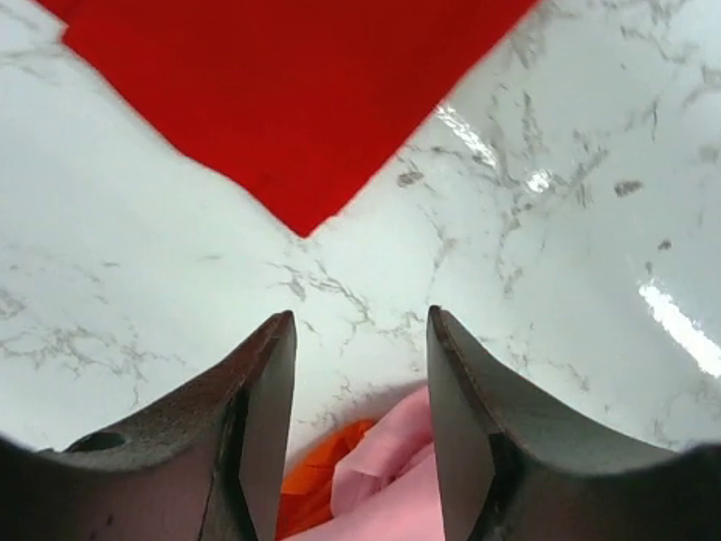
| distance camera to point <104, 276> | 27.3 cm |
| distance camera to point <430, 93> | 21.7 cm |
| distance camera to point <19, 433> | 33.6 cm |
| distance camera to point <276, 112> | 22.4 cm |
